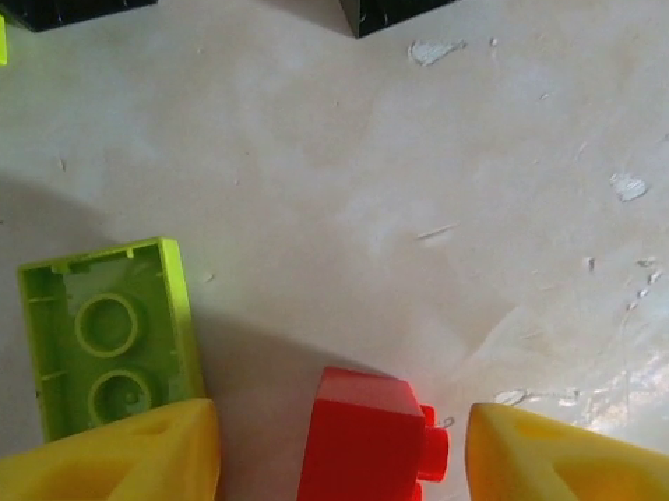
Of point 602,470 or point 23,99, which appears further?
point 23,99

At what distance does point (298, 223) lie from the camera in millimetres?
126

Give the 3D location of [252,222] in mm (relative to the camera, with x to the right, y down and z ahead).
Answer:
(-19, -6, 126)

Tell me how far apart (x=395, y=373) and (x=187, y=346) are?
4.6 cm

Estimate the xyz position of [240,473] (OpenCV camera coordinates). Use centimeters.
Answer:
(-2.1, 5.0, 12.4)

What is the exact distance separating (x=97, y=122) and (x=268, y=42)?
45mm

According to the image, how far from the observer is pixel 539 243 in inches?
4.85

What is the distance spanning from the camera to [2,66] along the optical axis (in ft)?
0.425

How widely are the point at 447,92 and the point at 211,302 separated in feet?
0.237

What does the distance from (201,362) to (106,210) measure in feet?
0.136

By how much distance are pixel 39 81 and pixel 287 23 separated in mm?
61

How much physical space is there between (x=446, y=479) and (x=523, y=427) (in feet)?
0.158

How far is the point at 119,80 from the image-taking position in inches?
5.05

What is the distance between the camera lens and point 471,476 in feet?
0.305

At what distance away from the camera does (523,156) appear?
124 mm

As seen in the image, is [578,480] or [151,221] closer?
[578,480]

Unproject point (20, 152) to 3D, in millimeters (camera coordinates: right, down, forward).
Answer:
(-74, -23, 129)

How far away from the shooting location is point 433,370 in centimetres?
12.3

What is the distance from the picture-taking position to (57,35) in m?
0.129

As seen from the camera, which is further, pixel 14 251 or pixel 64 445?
pixel 14 251

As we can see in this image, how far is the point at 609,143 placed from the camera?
0.123 meters
